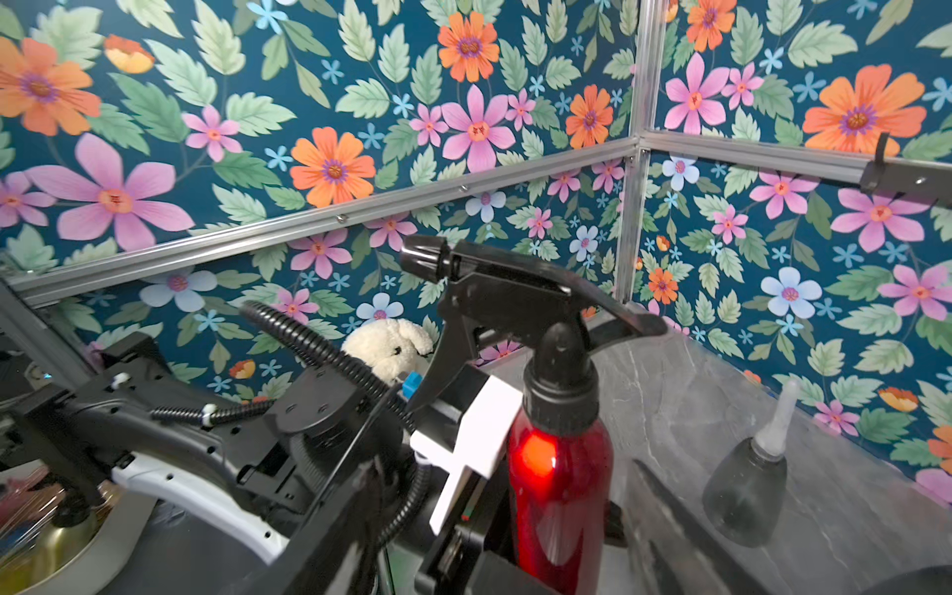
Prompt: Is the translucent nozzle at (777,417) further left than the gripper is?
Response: Nope

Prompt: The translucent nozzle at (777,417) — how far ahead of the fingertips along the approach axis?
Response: The translucent nozzle at (777,417) is 223mm ahead.

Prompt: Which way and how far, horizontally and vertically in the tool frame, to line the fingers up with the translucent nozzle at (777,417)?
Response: It's 327mm right and 207mm down.

